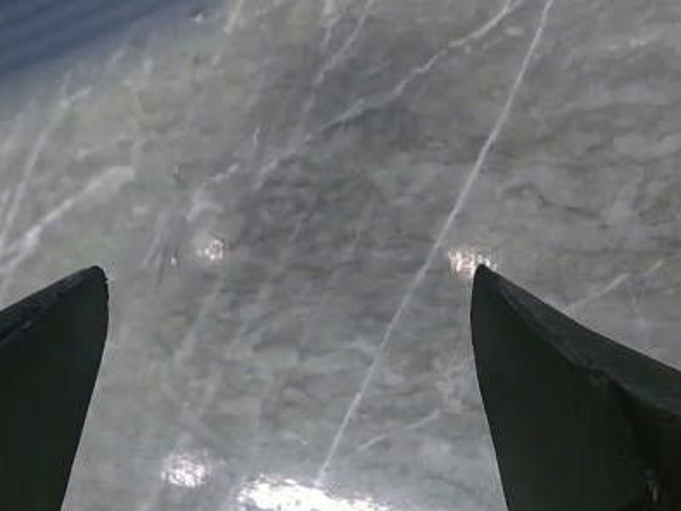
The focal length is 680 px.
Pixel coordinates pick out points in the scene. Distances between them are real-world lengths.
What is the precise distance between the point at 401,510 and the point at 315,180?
0.567ft

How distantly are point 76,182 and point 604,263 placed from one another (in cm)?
32.7

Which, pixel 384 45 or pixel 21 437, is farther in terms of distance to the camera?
pixel 384 45

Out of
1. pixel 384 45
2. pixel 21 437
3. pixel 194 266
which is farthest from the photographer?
pixel 194 266

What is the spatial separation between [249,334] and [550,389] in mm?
287

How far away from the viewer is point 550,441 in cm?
10.2

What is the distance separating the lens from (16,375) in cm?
10.3

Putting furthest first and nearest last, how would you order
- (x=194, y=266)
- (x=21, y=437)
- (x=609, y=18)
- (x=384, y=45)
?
(x=194, y=266), (x=384, y=45), (x=609, y=18), (x=21, y=437)

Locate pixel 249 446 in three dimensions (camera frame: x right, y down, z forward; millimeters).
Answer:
(-48, 101, 366)

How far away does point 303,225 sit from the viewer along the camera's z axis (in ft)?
1.225

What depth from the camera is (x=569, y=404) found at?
0.095 meters

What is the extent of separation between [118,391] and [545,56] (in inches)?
11.94

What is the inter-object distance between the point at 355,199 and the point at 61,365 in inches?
10.00

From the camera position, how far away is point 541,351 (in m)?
0.105

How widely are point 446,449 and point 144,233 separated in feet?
0.716

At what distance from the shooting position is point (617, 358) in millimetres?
98

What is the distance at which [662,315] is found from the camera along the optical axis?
30.0 centimetres

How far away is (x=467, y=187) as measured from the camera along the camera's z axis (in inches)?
13.44

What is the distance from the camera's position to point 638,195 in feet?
1.020

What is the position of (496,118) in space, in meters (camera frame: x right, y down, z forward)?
(0.078, -0.069, 0.341)

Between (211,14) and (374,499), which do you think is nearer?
(374,499)

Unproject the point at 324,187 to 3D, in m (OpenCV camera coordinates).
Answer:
(-0.009, -0.038, 0.372)

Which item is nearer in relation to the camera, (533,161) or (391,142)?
(533,161)
